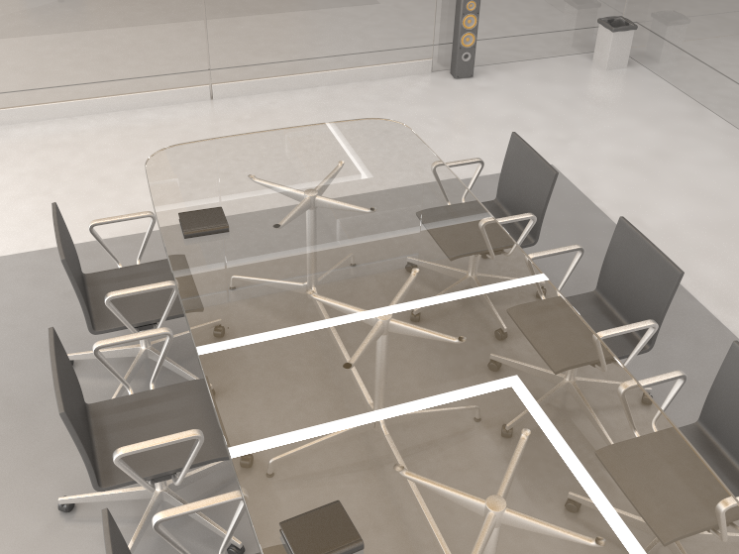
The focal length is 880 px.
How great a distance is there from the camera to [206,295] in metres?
3.27

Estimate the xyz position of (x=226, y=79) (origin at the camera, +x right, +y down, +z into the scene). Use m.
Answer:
(-1.01, -1.40, 6.22)

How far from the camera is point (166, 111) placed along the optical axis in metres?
6.09

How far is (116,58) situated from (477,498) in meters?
4.40

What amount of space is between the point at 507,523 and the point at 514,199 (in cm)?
211

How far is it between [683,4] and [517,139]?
3063 mm

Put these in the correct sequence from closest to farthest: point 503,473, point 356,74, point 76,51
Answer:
point 503,473, point 76,51, point 356,74

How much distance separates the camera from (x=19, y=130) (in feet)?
19.1

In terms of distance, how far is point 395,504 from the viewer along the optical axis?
2521 millimetres

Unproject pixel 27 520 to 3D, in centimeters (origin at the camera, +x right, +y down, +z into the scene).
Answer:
(-127, 90, 333)

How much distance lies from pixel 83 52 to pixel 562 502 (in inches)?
179

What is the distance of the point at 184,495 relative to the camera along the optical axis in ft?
11.3

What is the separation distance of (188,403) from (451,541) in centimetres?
123

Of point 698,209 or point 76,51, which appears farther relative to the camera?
point 76,51

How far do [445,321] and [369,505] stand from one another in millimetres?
872

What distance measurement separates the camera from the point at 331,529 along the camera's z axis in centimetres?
241

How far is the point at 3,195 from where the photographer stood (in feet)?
16.9

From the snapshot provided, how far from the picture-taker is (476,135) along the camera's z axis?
5940mm

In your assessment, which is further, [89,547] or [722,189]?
[722,189]

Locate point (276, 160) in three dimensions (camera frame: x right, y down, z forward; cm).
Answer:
(-43, -55, 411)

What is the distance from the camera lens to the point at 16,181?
5283 mm

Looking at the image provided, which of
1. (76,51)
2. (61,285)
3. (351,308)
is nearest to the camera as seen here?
(351,308)
